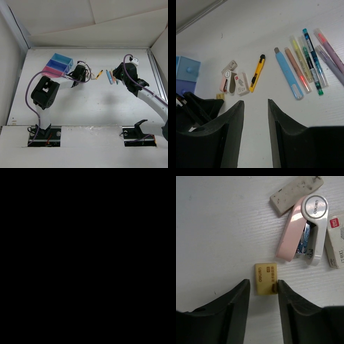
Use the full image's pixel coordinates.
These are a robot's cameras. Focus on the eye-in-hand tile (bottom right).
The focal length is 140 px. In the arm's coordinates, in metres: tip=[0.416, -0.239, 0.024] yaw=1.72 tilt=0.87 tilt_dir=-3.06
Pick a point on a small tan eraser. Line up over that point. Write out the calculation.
Small tan eraser: pixel (265, 278)
Where the gripper would land: (263, 282)
Gap right in the image: about 0.003 m
Gap up in the image: about 0.004 m
Image right, in the arm's axes = (cos(yaw), sin(yaw)) = (cos(1.72), sin(1.72)) = (-0.149, 0.989)
Image up, in the arm's axes = (-sin(yaw), cos(yaw)) = (-0.989, -0.149)
Move = gap right * image right + gap up * image up = 0.003 * (-0.149, 0.989) + 0.004 * (-0.989, -0.149) = (-0.004, 0.002) m
Target = tip + move = (0.416, -0.239) + (-0.004, 0.002) = (0.412, -0.237) m
Distance to move = sqrt((-0.004)^2 + 0.002^2) = 0.004 m
Lined up before moving (within 0.02 m)? 0.004 < 0.02, so yes
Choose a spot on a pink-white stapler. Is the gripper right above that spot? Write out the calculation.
Pink-white stapler: pixel (305, 228)
Where the gripper would land: (263, 282)
Gap right in the image: about 0.041 m
Gap up in the image: about 0.053 m
Image right, in the arm's axes = (cos(yaw), sin(yaw)) = (cos(1.72), sin(1.72)) = (-0.149, 0.989)
Image up, in the arm's axes = (-sin(yaw), cos(yaw)) = (-0.989, -0.149)
Move = gap right * image right + gap up * image up = 0.041 * (-0.149, 0.989) + 0.053 * (-0.989, -0.149) = (-0.059, 0.033) m
Target = tip + move = (0.416, -0.239) + (-0.059, 0.033) = (0.357, -0.206) m
Distance to move = sqrt((-0.059)^2 + 0.033^2) = 0.068 m
Lined up (within 0.02 m)? 0.068 >= 0.02, so no
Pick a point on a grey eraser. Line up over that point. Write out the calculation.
Grey eraser: pixel (296, 194)
Where the gripper would land: (263, 282)
Gap right in the image: about 0.035 m
Gap up in the image: about 0.090 m
Image right, in the arm's axes = (cos(yaw), sin(yaw)) = (cos(1.72), sin(1.72)) = (-0.149, 0.989)
Image up, in the arm's axes = (-sin(yaw), cos(yaw)) = (-0.989, -0.149)
Move = gap right * image right + gap up * image up = 0.035 * (-0.149, 0.989) + 0.090 * (-0.989, -0.149) = (-0.094, 0.021) m
Target = tip + move = (0.416, -0.239) + (-0.094, 0.021) = (0.322, -0.218) m
Distance to move = sqrt((-0.094)^2 + 0.021^2) = 0.096 m
Lined up before moving (within 0.02 m)? 0.096 >= 0.02, so no
